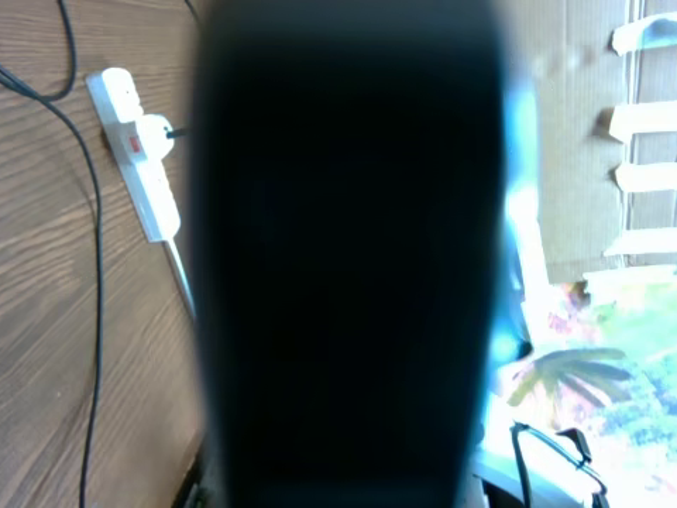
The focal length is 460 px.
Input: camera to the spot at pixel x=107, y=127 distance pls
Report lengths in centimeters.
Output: 51 cm
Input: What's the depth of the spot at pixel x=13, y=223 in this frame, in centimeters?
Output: 38 cm
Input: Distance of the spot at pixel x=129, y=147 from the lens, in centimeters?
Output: 51 cm
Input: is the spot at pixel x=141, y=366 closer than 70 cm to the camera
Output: yes
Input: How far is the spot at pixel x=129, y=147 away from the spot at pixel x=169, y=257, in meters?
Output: 0.17 m
